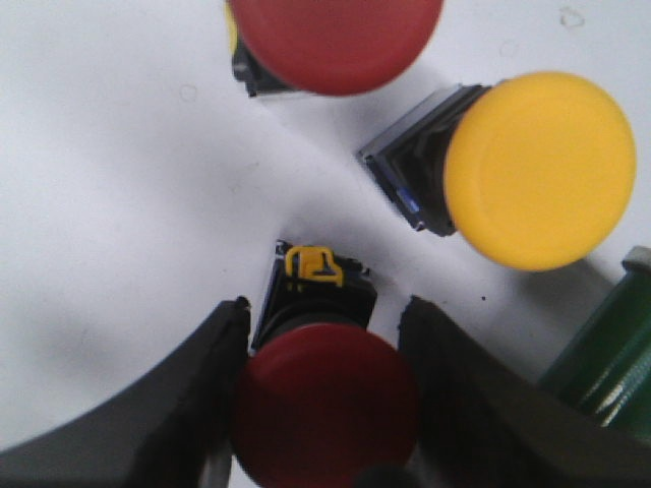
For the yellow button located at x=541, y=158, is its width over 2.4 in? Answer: No.
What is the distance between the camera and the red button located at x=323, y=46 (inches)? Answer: 3.3 in.
